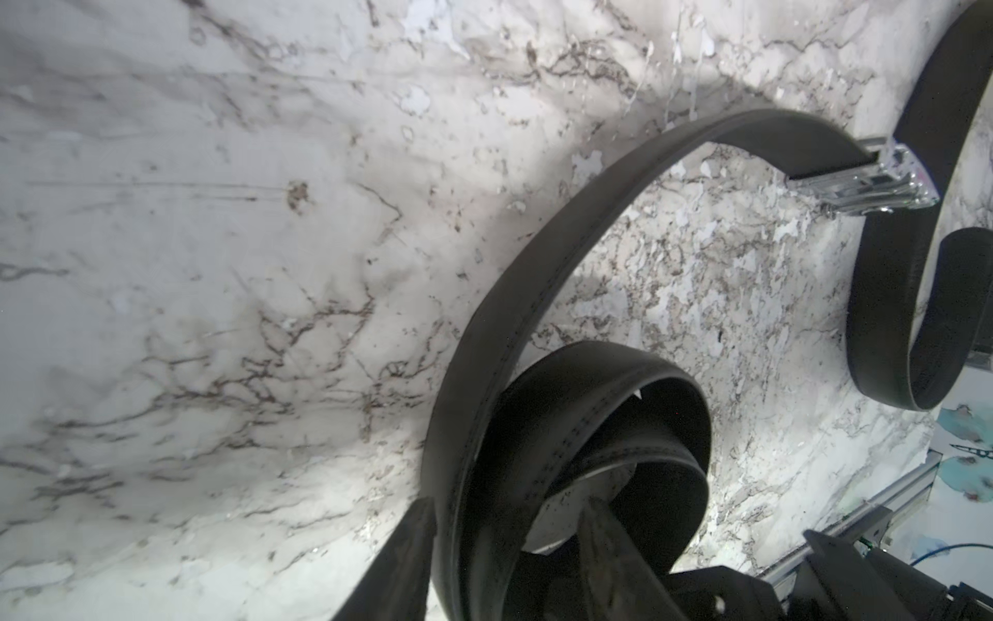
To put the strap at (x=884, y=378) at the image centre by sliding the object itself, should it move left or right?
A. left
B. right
A
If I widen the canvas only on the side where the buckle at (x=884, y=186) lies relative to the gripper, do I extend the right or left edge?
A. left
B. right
B
